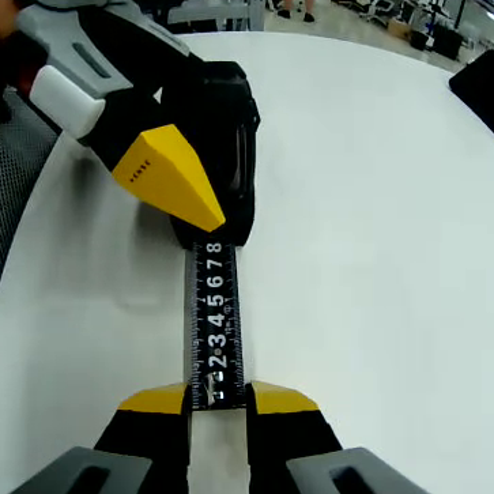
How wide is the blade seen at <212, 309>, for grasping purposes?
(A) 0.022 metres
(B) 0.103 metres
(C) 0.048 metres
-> (A) 0.022 metres
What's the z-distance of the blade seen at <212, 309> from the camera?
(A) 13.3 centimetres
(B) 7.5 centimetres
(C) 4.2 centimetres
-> (A) 13.3 centimetres
